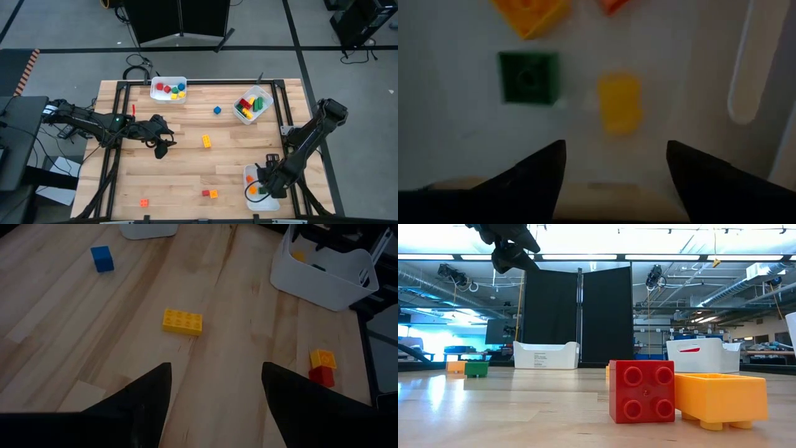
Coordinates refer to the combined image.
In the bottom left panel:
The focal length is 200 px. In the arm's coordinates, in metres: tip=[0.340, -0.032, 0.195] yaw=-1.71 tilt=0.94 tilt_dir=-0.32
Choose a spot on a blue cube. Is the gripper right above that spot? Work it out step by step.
Blue cube: at (102, 258)
Spot straight below the gripper: (173, 428)
Gap right in the picture ≈ -0.148 m
Gap up in the picture ≈ 0.255 m
Picture right, in the arm's axes = (cos(yaw), sin(yaw)) = (cos(-1.71), sin(-1.71)) = (-0.139, -0.990)
Picture up, in the arm's axes = (-sin(yaw), cos(yaw)) = (0.990, -0.139)
Move = gap right * picture right + gap up * picture up = -0.148 * (-0.139, -0.990) + 0.255 * (0.990, -0.139) = (0.273, 0.111) m
Goal = tip + move = (0.340, -0.032) + (0.273, 0.111) = (0.613, 0.079) m
Distance to move = sqrt(0.273^2 + 0.111^2) = 0.295 m
Lined up (within 0.02 m)? 0.295 >= 0.02, so no
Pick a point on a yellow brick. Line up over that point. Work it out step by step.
Yellow brick: at (182, 322)
Spot straight below the gripper: (173, 428)
Gap right in the picture ≈ -0.001 m
Gap up in the picture ≈ 0.154 m
Picture right, in the arm's axes = (cos(yaw), sin(yaw)) = (cos(-1.71), sin(-1.71)) = (-0.139, -0.990)
Picture up, in the arm's axes = (-sin(yaw), cos(yaw)) = (0.990, -0.139)
Move = gap right * picture right + gap up * picture up = -0.001 * (-0.139, -0.990) + 0.154 * (0.990, -0.139) = (0.153, -0.020) m
Goal = tip + move = (0.340, -0.032) + (0.153, -0.020) = (0.493, -0.052) m
Distance to move = sqrt(0.153^2 + (-0.020)^2) = 0.154 m
Lined up before the move (within 0.02 m)? 0.154 >= 0.02, so no
